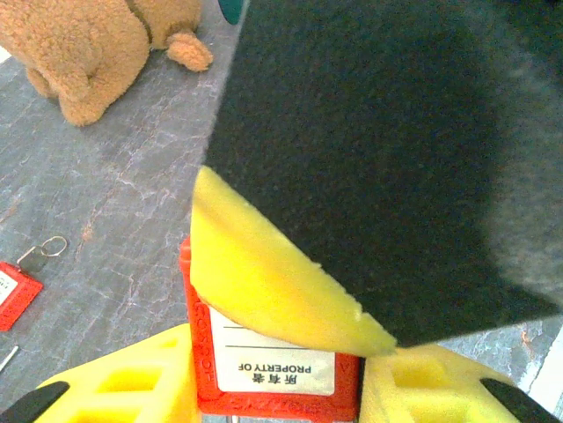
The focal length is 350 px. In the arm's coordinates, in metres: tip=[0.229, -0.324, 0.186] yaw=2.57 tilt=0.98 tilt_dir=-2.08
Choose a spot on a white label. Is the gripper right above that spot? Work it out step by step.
White label: pixel (252, 361)
Where the gripper would land: (281, 340)
Gap right in the image ≈ -0.003 m
Gap up in the image ≈ -0.008 m
Image right, in the arm's axes = (cos(yaw), sin(yaw)) = (cos(2.57), sin(2.57)) = (-0.841, 0.541)
Image up, in the arm's axes = (-sin(yaw), cos(yaw)) = (-0.541, -0.841)
Move = gap right * image right + gap up * image up = -0.003 * (-0.841, 0.541) + (-0.008) * (-0.541, -0.841) = (0.007, 0.005) m
New position = tip + move = (0.229, -0.324) + (0.007, 0.005) = (0.236, -0.319) m
Length of the move = sqrt(0.007^2 + 0.005^2) = 0.009 m
Lined up (within 0.02 m)? 0.009 < 0.02, so yes
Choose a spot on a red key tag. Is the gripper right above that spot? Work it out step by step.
Red key tag: pixel (20, 288)
Where the gripper would land: (281, 340)
Gap right in the image ≈ -0.237 m
Gap up in the image ≈ 0.072 m
Image right, in the arm's axes = (cos(yaw), sin(yaw)) = (cos(2.57), sin(2.57)) = (-0.841, 0.541)
Image up, in the arm's axes = (-sin(yaw), cos(yaw)) = (-0.541, -0.841)
Move = gap right * image right + gap up * image up = -0.237 * (-0.841, 0.541) + 0.072 * (-0.541, -0.841) = (0.160, -0.189) m
New position = tip + move = (0.229, -0.324) + (0.160, -0.189) = (0.389, -0.513) m
Length of the move = sqrt(0.160^2 + (-0.189)^2) = 0.248 m
Lined up (within 0.02 m)? 0.248 >= 0.02, so no
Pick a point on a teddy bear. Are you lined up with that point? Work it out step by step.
Teddy bear: pixel (83, 50)
Where the gripper would land: (281, 340)
Gap right in the image ≈ -0.206 m
Gap up in the image ≈ 0.292 m
Image right, in the arm's axes = (cos(yaw), sin(yaw)) = (cos(2.57), sin(2.57)) = (-0.841, 0.541)
Image up, in the arm's axes = (-sin(yaw), cos(yaw)) = (-0.541, -0.841)
Move = gap right * image right + gap up * image up = -0.206 * (-0.841, 0.541) + 0.292 * (-0.541, -0.841) = (0.015, -0.357) m
New position = tip + move = (0.229, -0.324) + (0.015, -0.357) = (0.244, -0.681) m
Length of the move = sqrt(0.015^2 + (-0.357)^2) = 0.357 m
Lined up (within 0.02 m)? 0.357 >= 0.02, so no
